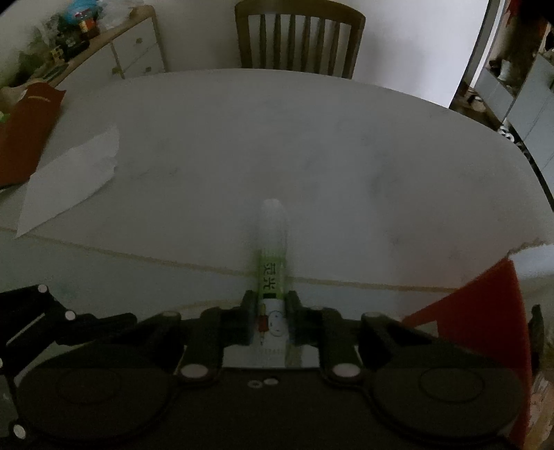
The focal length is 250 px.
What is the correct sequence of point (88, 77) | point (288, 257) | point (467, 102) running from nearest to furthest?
point (288, 257) → point (88, 77) → point (467, 102)

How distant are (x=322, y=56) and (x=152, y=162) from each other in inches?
33.29

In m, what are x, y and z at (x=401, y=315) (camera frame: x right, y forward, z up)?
(0.092, 0.160, -0.055)

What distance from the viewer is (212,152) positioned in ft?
0.758

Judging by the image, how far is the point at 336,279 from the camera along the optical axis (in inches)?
6.87

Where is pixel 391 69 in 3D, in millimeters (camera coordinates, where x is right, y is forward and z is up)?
(477, 787, 666)

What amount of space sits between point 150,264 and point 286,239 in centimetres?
10.5

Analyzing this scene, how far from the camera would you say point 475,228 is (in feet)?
0.634

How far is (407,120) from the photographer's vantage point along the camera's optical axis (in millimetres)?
263

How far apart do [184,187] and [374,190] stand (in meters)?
0.165

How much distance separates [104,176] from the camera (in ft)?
0.731

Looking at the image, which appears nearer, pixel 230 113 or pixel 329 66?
pixel 230 113

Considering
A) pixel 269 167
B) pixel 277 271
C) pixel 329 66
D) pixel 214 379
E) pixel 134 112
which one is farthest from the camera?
pixel 329 66

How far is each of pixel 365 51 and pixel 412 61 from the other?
0.666ft

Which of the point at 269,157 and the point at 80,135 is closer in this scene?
the point at 269,157

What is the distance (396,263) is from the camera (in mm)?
179

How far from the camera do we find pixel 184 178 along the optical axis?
21.7 cm

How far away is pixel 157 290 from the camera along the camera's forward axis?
170 millimetres

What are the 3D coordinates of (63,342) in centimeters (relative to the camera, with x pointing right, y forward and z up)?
(-11.6, 10.1, -5.9)

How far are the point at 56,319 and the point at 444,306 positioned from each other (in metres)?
0.212

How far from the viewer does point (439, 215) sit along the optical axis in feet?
0.653

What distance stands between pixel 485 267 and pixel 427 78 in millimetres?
1013

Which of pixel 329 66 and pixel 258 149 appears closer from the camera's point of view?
pixel 258 149
